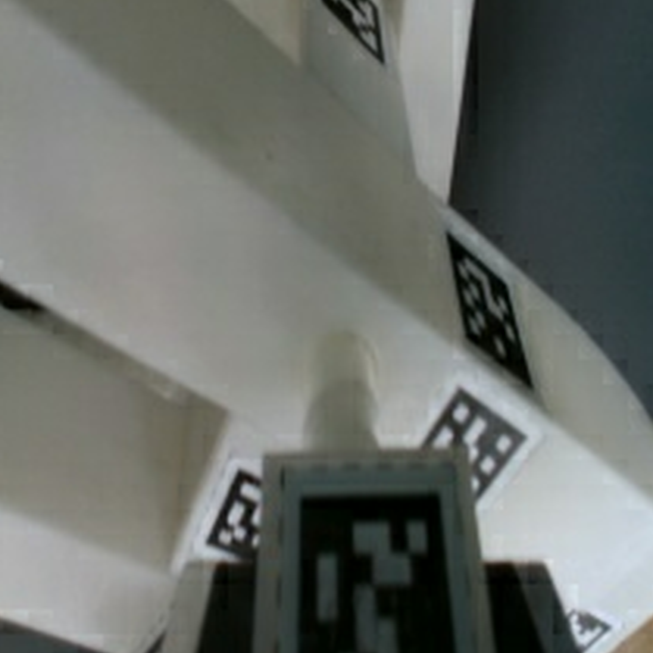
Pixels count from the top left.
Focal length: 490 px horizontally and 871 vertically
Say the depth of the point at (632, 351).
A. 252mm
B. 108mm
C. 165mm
A
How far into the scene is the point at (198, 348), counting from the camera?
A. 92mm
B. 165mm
A
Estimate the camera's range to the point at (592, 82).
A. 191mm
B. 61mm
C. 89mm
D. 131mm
A
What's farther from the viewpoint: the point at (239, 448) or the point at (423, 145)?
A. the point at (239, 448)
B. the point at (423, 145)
B
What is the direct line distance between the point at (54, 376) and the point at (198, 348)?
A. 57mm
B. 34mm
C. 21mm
A
